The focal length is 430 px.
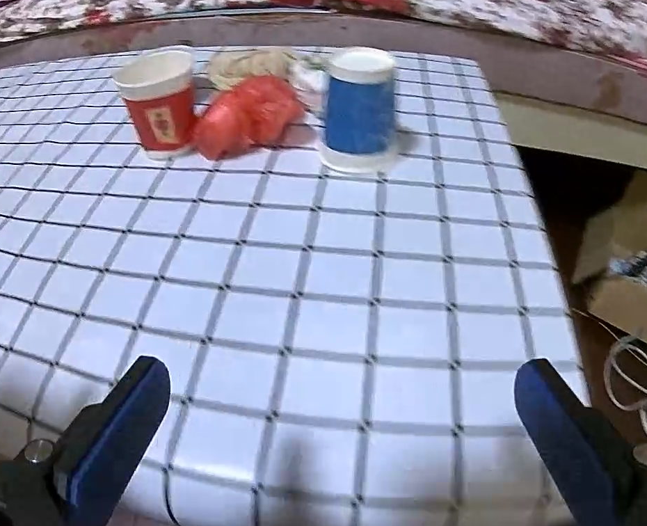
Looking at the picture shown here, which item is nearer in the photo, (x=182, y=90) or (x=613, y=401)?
(x=182, y=90)

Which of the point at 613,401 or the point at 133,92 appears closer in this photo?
the point at 133,92

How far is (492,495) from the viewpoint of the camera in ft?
0.553

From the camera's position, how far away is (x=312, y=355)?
22.5 cm

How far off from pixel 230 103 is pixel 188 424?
25.1 cm

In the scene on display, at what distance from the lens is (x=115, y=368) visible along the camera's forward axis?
217mm

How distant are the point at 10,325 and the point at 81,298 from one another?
59mm

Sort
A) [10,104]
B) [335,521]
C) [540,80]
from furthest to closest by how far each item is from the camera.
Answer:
[540,80]
[10,104]
[335,521]

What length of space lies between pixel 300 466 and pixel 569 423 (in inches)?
5.45

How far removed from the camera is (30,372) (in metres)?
0.211

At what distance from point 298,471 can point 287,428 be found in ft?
0.074

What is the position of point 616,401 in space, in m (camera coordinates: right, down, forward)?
(0.527, 0.262, 0.617)

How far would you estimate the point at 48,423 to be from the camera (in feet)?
0.627

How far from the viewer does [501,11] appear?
1.674ft

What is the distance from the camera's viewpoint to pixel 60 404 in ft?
0.655

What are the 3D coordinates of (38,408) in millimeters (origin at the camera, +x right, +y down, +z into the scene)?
(-164, 86, 196)

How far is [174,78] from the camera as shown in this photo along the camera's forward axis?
11.51 inches

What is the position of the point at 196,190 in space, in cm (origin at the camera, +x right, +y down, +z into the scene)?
(-10.0, -5.6, 32.1)

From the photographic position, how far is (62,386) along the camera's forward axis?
0.679 feet

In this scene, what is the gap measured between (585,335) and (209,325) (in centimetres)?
76.0

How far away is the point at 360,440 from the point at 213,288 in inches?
5.01

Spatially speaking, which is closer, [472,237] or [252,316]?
[252,316]

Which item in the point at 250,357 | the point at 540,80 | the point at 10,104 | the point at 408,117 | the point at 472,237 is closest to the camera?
the point at 250,357
